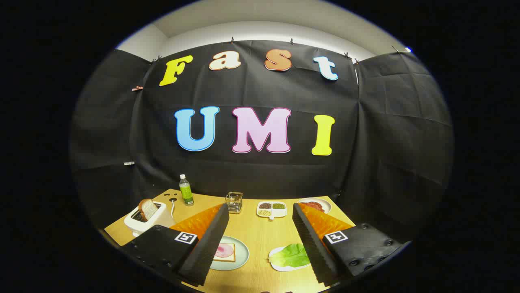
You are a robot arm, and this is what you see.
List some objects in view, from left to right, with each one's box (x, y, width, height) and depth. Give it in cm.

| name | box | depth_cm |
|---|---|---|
| blue letter U | [174, 106, 45, 45] | 75.5 |
| green plastic bottle | [179, 174, 15, 32] | 60.9 |
| clear square container | [225, 192, 18, 22] | 62.5 |
| purple letter M | [232, 107, 59, 46] | 79.1 |
| white divided tray | [256, 201, 31, 19] | 60.7 |
| white plate | [297, 198, 35, 16] | 62.2 |

